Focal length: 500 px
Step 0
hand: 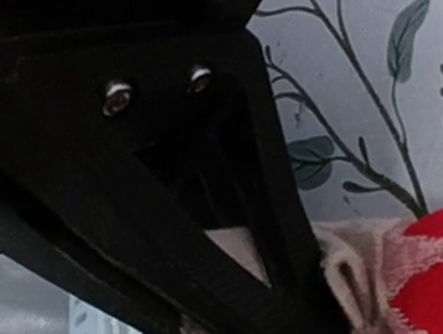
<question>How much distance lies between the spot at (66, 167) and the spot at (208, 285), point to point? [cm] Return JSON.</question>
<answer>{"estimate_cm": 2.9}</answer>
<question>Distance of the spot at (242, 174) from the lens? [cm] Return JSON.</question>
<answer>{"estimate_cm": 10.6}</answer>
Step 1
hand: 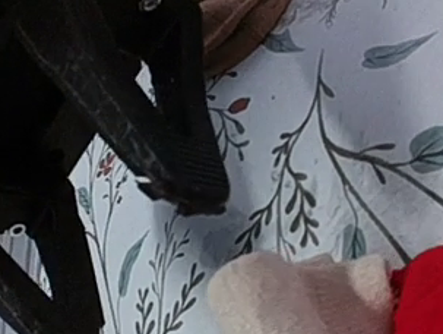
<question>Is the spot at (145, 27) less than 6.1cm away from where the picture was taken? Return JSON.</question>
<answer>{"estimate": false}</answer>
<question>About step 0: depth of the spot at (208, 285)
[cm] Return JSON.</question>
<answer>{"estimate_cm": 7.9}</answer>
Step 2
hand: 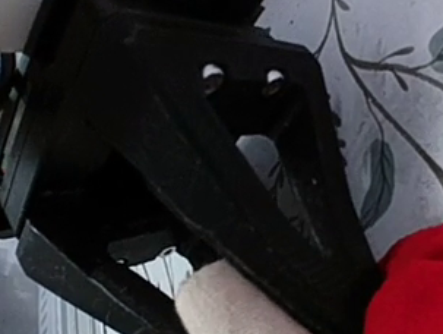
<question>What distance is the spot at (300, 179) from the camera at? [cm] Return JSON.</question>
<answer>{"estimate_cm": 11.8}</answer>
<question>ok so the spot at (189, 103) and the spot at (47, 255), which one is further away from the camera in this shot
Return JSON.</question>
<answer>{"estimate": "spot at (47, 255)"}</answer>
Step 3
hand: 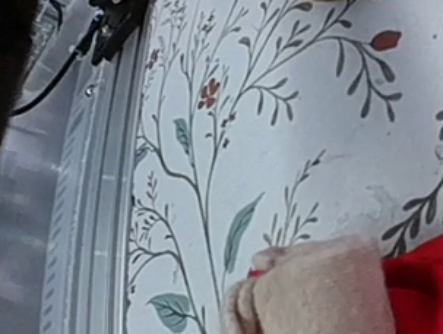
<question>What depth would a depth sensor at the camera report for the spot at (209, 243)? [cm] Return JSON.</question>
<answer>{"estimate_cm": 17.8}</answer>
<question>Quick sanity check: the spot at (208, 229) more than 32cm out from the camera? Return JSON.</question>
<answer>{"estimate": false}</answer>
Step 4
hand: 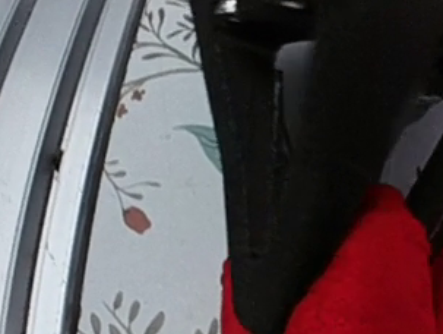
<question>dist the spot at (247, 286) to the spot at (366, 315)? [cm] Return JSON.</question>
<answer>{"estimate_cm": 2.5}</answer>
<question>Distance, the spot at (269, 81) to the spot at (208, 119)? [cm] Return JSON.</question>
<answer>{"estimate_cm": 4.3}</answer>
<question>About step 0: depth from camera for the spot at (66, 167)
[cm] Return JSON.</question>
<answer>{"estimate_cm": 7.7}</answer>
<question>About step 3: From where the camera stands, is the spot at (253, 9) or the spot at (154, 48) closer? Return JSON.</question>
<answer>{"estimate": "spot at (253, 9)"}</answer>
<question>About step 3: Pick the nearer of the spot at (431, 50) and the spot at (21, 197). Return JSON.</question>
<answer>{"estimate": "spot at (431, 50)"}</answer>
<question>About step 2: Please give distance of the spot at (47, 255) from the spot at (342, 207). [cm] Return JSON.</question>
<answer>{"estimate_cm": 7.2}</answer>
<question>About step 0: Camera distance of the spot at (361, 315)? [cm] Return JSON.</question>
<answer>{"estimate_cm": 8.5}</answer>
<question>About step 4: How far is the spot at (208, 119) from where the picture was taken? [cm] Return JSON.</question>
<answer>{"estimate_cm": 14.0}</answer>
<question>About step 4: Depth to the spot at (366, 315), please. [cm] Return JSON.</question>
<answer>{"estimate_cm": 7.5}</answer>
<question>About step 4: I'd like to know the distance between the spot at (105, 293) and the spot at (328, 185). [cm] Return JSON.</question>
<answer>{"estimate_cm": 7.2}</answer>
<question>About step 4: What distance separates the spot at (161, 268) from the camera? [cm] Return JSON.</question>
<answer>{"estimate_cm": 12.3}</answer>
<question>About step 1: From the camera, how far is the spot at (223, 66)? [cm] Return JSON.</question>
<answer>{"estimate_cm": 21.7}</answer>
